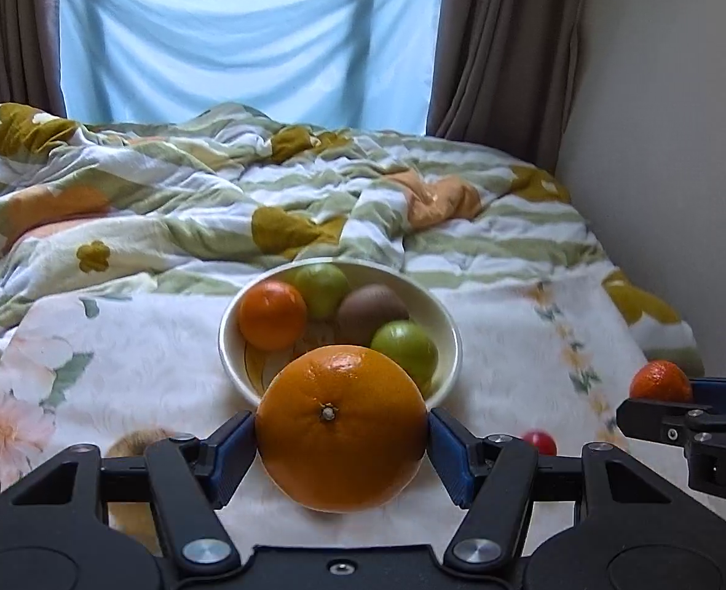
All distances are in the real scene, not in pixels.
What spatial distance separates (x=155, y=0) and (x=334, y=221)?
1048 millimetres

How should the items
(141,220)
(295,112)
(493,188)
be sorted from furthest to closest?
1. (295,112)
2. (493,188)
3. (141,220)

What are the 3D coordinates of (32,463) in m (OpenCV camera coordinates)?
(-0.248, 0.124, 0.262)

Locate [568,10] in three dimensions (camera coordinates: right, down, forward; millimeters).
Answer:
(627, -862, 1086)

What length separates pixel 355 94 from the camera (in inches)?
57.39

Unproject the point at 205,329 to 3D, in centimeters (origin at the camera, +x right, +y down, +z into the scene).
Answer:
(-14.2, 3.1, 39.5)

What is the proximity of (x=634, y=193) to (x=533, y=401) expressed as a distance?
895 mm

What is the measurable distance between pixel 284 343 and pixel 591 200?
113.5cm

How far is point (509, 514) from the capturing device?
0.070 meters

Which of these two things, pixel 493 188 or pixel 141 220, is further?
pixel 493 188

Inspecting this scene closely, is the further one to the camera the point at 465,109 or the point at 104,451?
the point at 465,109

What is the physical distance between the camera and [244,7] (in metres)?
1.217

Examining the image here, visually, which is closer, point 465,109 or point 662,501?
point 662,501

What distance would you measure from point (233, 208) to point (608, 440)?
708mm

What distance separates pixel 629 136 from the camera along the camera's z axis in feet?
3.235

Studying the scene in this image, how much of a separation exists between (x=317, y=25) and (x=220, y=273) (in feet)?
3.288

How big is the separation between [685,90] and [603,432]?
0.876 meters

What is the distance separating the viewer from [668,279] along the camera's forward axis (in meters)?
0.883

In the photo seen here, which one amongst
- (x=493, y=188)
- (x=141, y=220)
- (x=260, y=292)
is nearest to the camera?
(x=260, y=292)

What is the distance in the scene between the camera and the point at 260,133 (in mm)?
1146

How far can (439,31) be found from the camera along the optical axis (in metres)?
1.241

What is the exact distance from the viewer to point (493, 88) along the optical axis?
1.304 meters

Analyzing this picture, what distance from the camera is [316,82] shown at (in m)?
1.409
